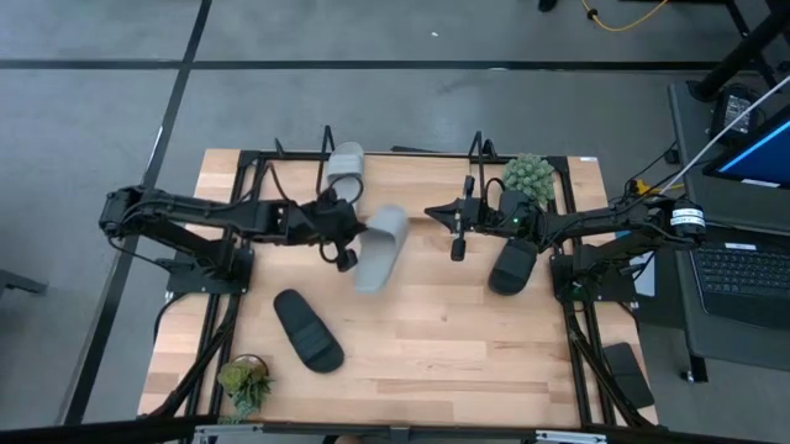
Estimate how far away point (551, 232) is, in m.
0.80
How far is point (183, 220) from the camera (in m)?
0.70
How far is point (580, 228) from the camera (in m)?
0.77
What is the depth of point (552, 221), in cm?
81.1
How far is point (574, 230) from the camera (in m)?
0.78
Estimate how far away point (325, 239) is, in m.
0.81
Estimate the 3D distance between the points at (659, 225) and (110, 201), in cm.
100.2
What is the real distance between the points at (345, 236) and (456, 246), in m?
0.23
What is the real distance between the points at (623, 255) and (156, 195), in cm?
91.6
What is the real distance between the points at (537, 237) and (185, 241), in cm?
73.7
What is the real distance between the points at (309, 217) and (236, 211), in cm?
13.8
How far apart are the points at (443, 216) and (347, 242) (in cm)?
21.8
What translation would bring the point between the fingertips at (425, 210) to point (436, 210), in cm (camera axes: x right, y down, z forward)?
2.4, 0.0, -0.9
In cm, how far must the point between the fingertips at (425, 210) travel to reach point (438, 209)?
3.2
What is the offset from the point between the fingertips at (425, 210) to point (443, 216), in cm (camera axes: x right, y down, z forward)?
3.9, 1.4, -2.1
